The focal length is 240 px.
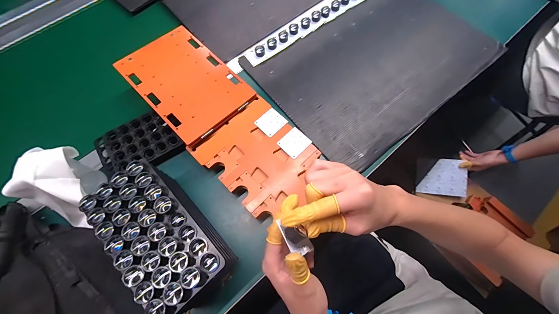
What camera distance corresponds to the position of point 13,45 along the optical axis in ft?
1.85

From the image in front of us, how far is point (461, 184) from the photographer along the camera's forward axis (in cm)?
91.6

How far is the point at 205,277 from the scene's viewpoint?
0.954 ft

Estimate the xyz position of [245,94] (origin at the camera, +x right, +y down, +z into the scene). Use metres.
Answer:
(-0.064, -0.117, 0.451)

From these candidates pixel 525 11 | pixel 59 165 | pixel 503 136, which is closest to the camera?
pixel 59 165

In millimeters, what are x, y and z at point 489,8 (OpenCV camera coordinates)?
(551, -391, 630)

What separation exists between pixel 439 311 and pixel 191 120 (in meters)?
0.57

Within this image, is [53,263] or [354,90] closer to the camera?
[53,263]

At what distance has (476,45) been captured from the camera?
0.53 m

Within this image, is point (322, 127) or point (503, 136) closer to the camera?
point (322, 127)

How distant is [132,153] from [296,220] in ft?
1.17

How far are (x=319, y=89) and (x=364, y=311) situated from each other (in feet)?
1.53

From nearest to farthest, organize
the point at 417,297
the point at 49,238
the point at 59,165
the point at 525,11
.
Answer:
the point at 59,165 < the point at 49,238 < the point at 417,297 < the point at 525,11

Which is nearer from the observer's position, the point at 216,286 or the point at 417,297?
the point at 216,286

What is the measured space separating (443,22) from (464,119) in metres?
1.00

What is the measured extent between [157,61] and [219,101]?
0.507 feet

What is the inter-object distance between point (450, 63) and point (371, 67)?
0.16 metres

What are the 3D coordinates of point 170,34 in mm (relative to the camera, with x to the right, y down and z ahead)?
(-223, -251, 492)

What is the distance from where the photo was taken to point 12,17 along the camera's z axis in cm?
63.9

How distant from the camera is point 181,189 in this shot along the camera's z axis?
17.19 inches

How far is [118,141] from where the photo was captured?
0.45 meters

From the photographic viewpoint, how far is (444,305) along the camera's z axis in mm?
443

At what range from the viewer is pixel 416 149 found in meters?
1.05
